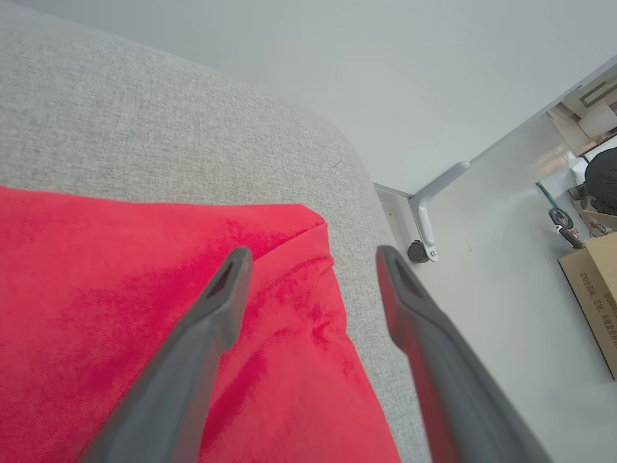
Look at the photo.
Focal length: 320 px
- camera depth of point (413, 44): 22.3 in.
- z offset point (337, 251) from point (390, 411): 1.5 in.
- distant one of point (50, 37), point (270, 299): Point (50, 37).
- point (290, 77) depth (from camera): 23.0 in.
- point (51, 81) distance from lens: 6.6 in.
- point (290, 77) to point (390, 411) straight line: 22.1 in.
